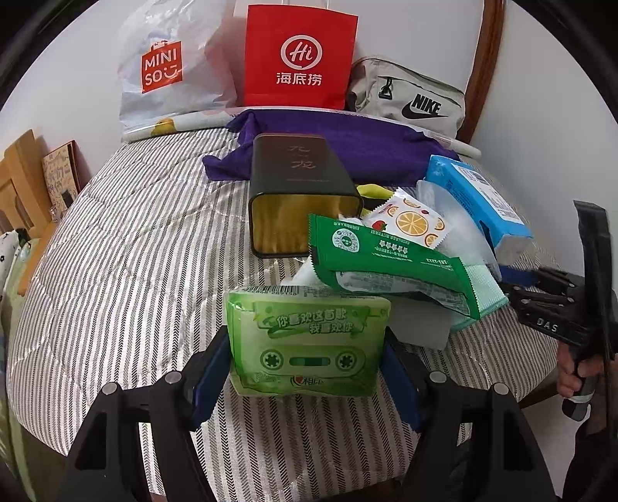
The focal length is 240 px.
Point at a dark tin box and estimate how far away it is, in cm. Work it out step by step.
Pixel: (301, 193)
Endpoints: (248, 196), (360, 196)
Size in the image = 360 - 248 = 112 px
True size ≈ 7.5 cm
Depth = focal length × true size / size in the image = 240 × 7.5 / 112 = 16.1 cm
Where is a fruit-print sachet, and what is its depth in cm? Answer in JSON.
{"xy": [409, 220], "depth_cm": 17.5}
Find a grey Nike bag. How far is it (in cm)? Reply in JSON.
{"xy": [413, 96], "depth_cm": 40.6}
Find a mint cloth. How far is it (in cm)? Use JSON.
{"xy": [486, 294], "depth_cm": 14.6}
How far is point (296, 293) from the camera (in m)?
0.097
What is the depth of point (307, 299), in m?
0.095
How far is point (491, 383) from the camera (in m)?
0.137
